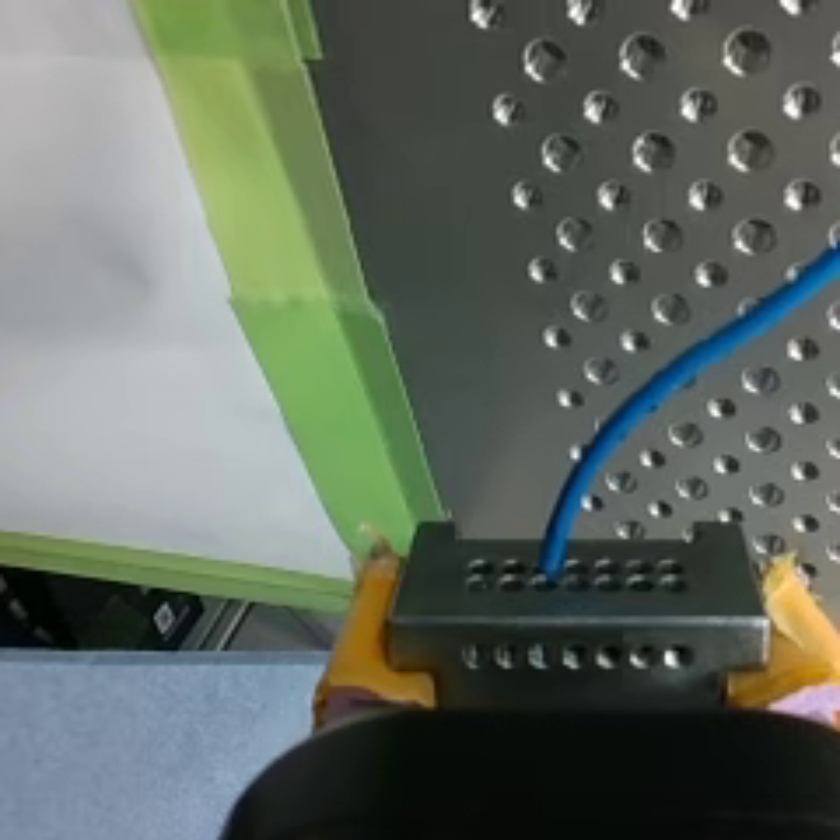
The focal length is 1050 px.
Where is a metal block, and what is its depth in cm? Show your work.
Position in the image: (628, 635)
Edge pixels: (393, 616), (764, 616)
Apparent size = 764 - 393 = 371 px
True size ≈ 3.9 cm
Distance = focal length × true size / apparent size = 1050 × 3.9 / 371 = 11.0 cm
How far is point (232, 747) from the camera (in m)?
0.431
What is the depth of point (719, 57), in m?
0.204
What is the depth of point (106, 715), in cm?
42.3
